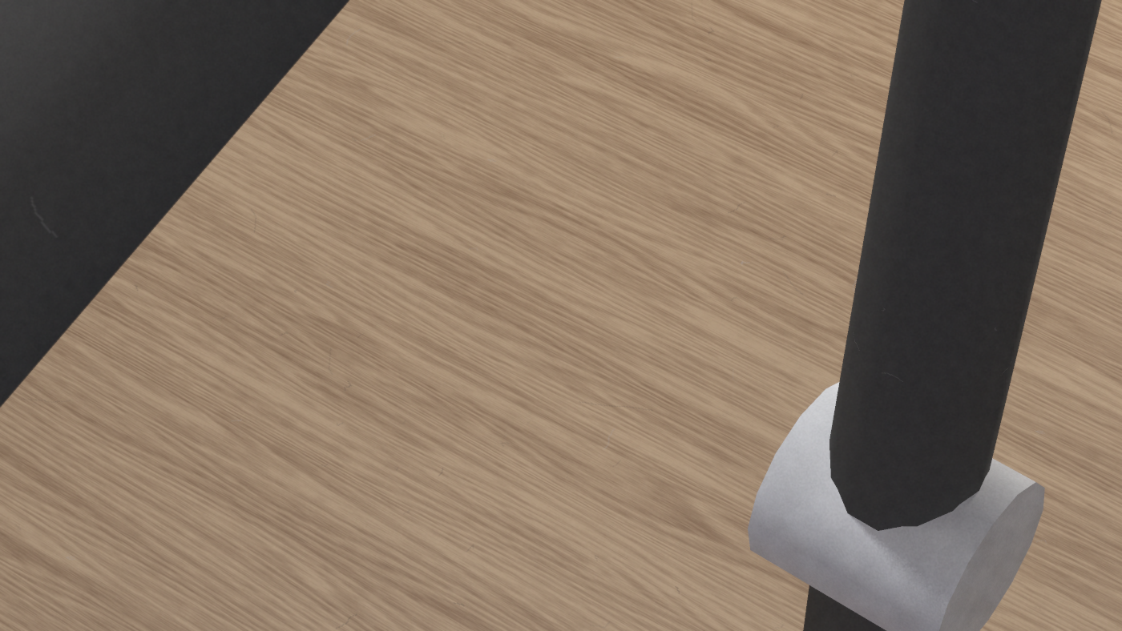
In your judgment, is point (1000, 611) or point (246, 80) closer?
point (246, 80)

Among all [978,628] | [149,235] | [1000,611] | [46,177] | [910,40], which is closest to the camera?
[46,177]

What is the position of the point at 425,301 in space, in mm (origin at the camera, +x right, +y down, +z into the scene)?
(-58, -6, 1087)

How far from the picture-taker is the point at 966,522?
769 millimetres

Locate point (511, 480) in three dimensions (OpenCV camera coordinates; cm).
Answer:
(-2.0, 6.7, 101.9)

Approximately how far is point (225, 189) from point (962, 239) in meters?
0.516

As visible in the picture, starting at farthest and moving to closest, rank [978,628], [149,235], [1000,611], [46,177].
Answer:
[149,235] → [1000,611] → [978,628] → [46,177]

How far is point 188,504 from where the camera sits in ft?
3.310

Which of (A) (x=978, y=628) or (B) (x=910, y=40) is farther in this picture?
(A) (x=978, y=628)

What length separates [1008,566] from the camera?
810 mm

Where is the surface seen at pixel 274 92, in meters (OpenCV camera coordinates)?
(-0.134, -0.105, 1.179)

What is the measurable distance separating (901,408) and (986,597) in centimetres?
9.7

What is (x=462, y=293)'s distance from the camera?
1.091 meters

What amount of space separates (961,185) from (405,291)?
451 mm

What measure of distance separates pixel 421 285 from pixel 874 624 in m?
0.346

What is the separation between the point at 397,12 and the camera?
48.00 inches

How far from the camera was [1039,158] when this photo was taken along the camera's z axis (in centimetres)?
67.4

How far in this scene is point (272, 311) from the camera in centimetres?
108.2

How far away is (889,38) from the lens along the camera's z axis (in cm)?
120.9

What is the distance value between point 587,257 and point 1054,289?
204 millimetres

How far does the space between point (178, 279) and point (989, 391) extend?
462 millimetres

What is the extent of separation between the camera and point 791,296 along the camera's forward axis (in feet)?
3.580
